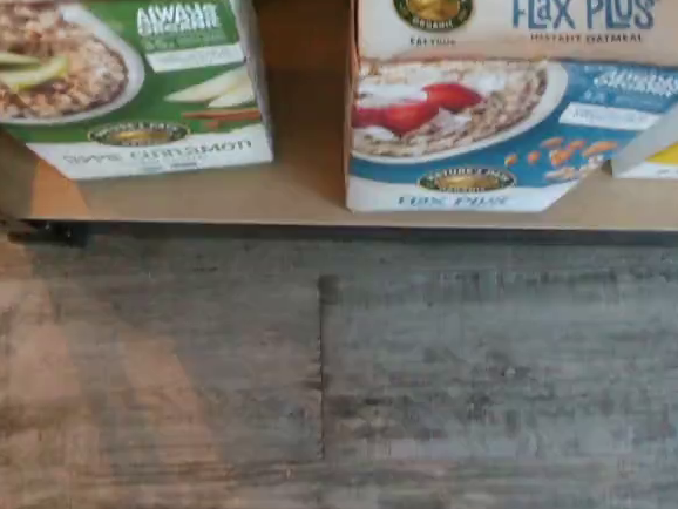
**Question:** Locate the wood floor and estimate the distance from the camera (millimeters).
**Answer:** x=336, y=382, 510 millimeters

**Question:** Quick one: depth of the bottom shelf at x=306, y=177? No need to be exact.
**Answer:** Approx. 448 millimeters.

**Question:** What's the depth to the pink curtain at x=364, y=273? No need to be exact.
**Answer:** Not in frame.

